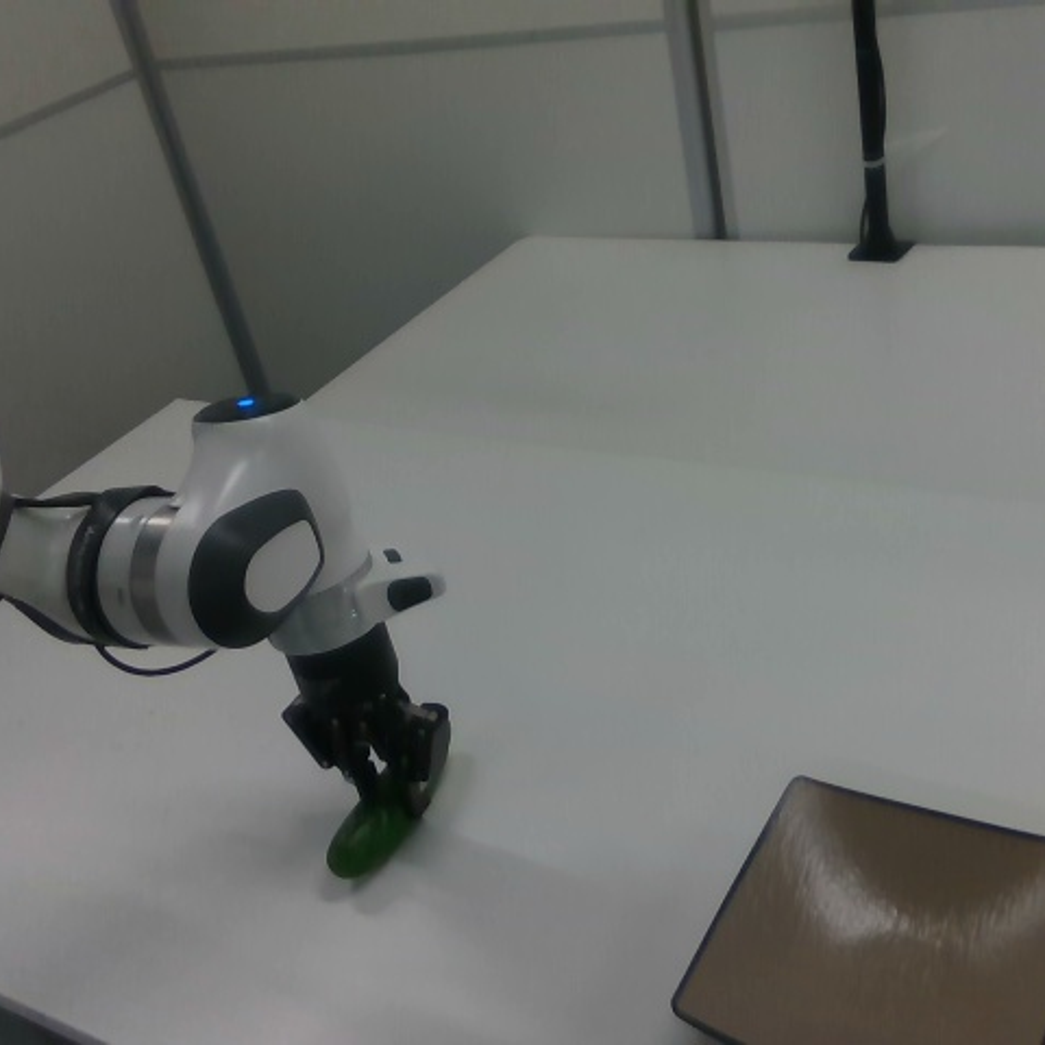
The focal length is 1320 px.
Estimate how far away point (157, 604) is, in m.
0.803
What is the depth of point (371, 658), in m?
0.950
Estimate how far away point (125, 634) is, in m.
0.837
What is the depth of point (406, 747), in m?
1.004
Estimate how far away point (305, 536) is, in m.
0.852
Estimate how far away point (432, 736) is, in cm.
97.2
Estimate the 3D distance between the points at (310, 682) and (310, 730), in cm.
9.1
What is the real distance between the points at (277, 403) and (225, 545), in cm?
11.2
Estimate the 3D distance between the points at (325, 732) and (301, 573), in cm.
24.2
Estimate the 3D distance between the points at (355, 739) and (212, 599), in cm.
24.5
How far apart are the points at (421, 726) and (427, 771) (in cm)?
4.6
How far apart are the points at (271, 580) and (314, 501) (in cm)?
7.6
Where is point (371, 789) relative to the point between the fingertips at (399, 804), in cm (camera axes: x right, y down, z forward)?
-2.2, -1.2, 0.0
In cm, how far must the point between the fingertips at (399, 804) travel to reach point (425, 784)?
4.2
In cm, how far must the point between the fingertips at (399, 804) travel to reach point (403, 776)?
5.4
